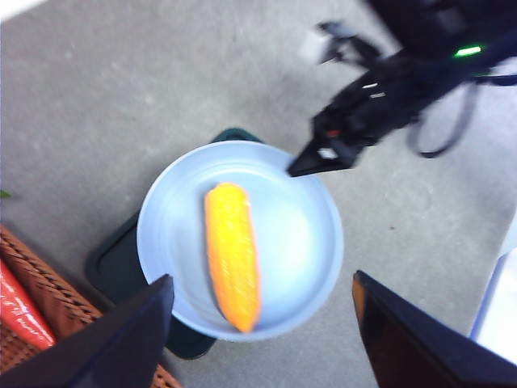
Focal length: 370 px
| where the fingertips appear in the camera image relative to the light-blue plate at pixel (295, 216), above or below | Below |
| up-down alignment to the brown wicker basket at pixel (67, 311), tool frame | 141 millimetres down |
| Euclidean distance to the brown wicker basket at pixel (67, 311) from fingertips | 279 millimetres |
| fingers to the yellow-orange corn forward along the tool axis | 196 millimetres |
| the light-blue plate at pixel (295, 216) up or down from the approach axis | Down |
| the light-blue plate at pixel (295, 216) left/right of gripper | Right |
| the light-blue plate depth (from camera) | 404 millimetres |
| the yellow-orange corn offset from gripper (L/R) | 31 millimetres to the left |
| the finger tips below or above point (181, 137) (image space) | Below |
